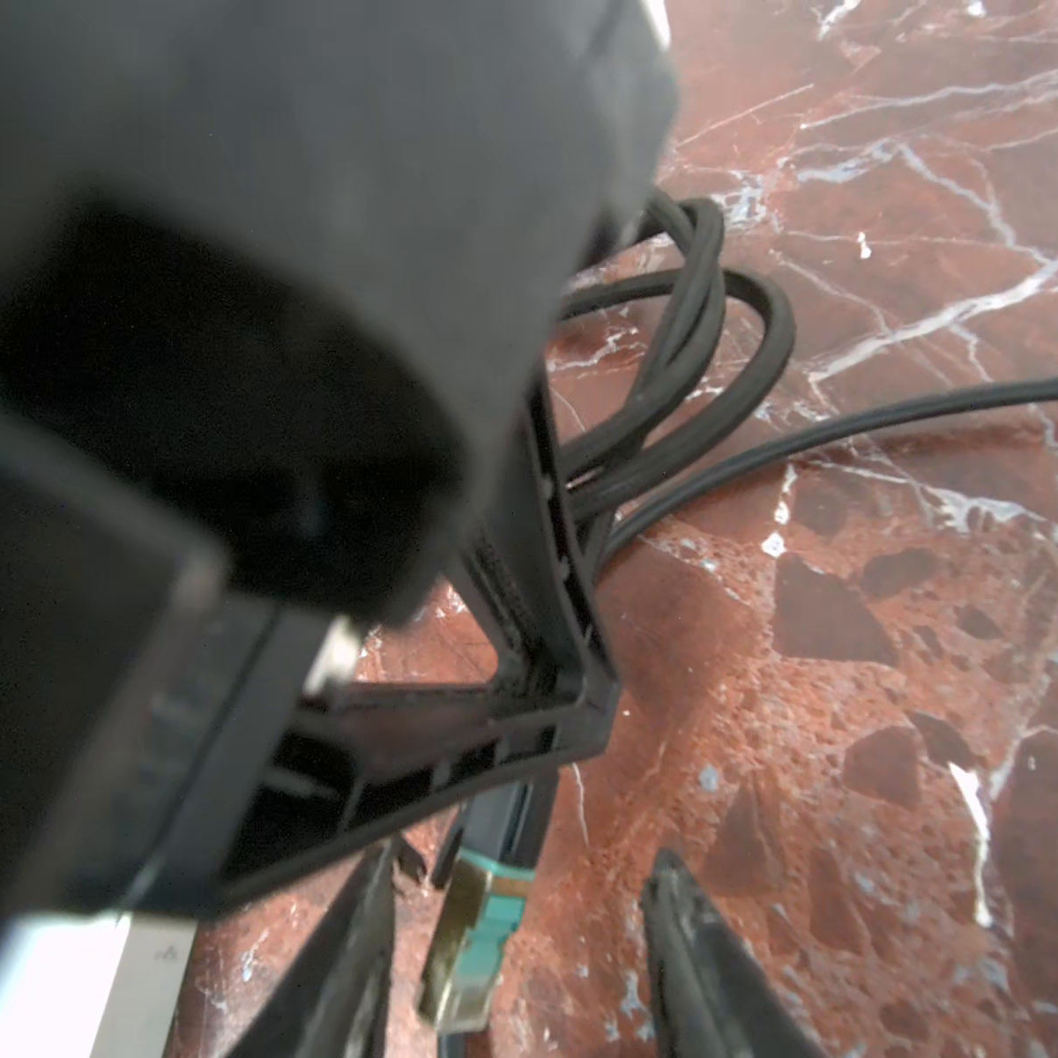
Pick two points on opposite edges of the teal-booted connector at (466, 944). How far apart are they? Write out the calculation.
Physical span ≈ 1.1 cm
Edges: (434, 935), (503, 955)
Span in the image = sqrt((503 - 434)^2 + (955 - 935)^2) = 72 px
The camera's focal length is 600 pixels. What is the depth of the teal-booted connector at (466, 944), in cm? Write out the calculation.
Depth = focal length * physical span / span in the image = 600 * 1.1 / 72 = 9.2 cm
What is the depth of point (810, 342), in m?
0.185
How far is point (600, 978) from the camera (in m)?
0.122
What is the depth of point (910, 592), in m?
0.142
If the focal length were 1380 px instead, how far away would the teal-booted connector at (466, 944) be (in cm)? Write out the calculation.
Depth = focal length * physical span / span in the image = 1380 * 1.1 / 72 = 21.1 cm
